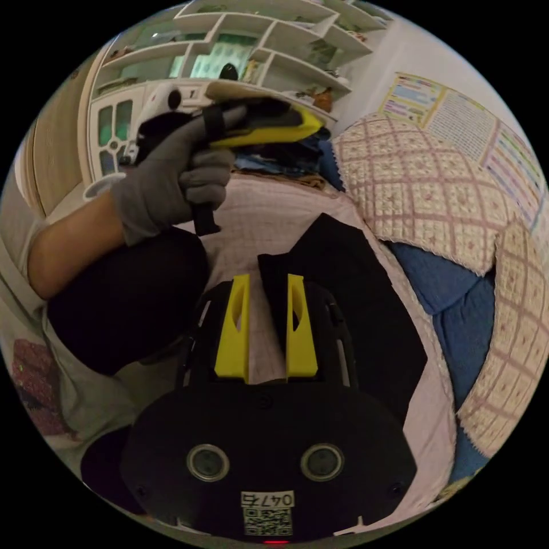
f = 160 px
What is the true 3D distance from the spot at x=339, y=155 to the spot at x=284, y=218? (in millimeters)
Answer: ~706 mm
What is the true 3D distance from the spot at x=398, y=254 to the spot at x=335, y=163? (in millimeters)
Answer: ~616 mm
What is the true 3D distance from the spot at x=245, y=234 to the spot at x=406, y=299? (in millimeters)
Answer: ~567 mm
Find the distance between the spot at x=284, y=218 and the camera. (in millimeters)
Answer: ~456 mm
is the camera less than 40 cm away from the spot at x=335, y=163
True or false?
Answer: False
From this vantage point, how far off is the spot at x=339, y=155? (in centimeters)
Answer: ~74.2 cm
